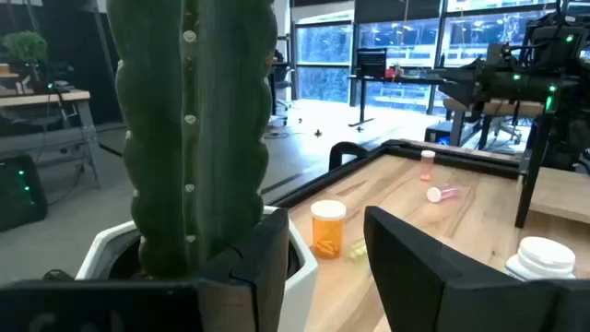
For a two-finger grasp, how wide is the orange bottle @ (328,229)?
Around 3.9 centimetres.
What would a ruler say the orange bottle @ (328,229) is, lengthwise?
Around 7.7 centimetres.
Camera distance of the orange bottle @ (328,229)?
Around 37.7 centimetres.
